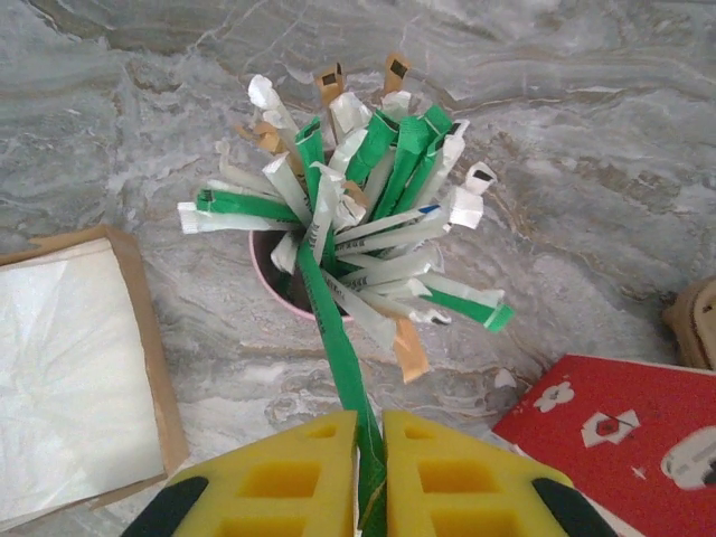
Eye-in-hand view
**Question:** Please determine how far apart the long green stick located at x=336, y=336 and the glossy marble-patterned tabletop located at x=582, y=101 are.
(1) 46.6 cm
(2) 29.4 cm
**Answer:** 1

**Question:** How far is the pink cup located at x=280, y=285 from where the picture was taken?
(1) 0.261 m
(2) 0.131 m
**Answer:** 1

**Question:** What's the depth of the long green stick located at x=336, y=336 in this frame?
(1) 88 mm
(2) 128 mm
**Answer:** 2

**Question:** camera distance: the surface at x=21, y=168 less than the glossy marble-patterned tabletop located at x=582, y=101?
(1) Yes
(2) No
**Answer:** 1

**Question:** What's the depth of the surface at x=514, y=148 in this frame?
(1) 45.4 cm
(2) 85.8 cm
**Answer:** 1

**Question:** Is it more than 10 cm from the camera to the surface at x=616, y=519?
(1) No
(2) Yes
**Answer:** 2

